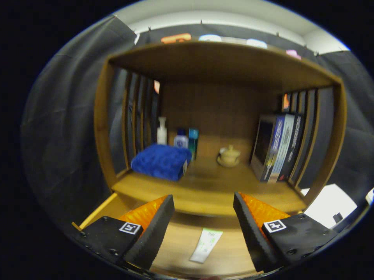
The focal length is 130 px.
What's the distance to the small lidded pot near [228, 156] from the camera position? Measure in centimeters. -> 49.3 cm.
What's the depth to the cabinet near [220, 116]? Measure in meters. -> It's 0.556 m away.
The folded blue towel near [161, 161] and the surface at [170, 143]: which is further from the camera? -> The surface at [170, 143] is further.
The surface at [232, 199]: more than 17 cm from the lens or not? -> yes
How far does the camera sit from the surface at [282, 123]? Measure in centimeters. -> Around 31.1 cm.
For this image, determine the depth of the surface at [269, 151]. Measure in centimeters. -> It's 34.8 cm away.
